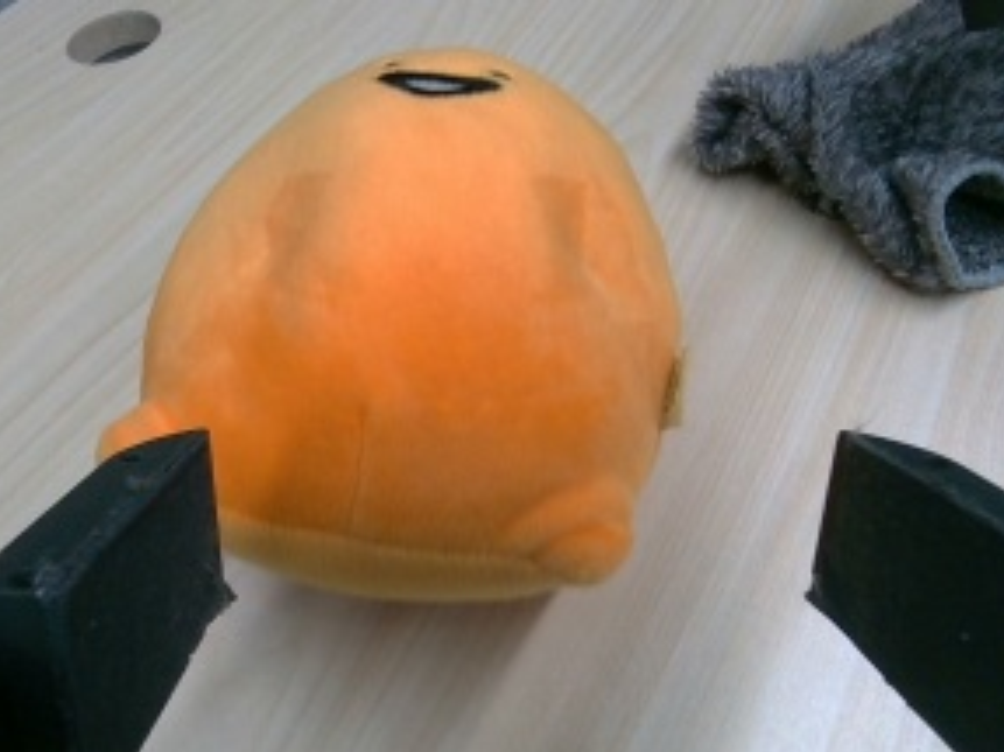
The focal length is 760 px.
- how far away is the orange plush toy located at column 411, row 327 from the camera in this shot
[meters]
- Around 0.138 meters
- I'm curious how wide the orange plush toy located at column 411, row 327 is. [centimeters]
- Around 11.2 centimeters
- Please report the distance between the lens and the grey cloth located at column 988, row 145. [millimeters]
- Around 246 millimeters
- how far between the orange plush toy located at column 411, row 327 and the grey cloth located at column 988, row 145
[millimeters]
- Around 224 millimeters
